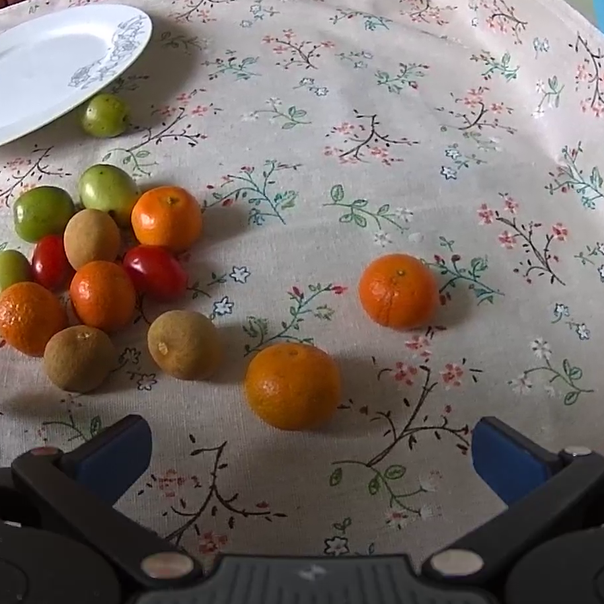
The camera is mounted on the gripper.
width of the biggest orange at pixel (290, 380) in scene (cm) ... 3.5
farther object (the brown fruit at pixel (92, 231) | the floral cloth at pixel (433, 109)) ... floral cloth
